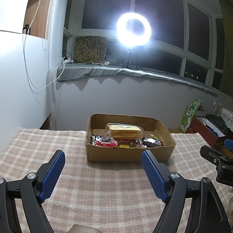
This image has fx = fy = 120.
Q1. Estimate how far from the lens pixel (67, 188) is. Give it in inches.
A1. 8.5 inches.

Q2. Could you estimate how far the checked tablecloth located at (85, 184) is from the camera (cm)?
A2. 23.5 centimetres.

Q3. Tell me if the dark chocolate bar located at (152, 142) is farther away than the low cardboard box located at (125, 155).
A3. Yes.

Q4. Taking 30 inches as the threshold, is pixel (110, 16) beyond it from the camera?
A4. Yes.

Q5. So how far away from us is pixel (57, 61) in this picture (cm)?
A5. 78.4 centimetres.

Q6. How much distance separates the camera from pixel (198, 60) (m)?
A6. 1.471 metres.

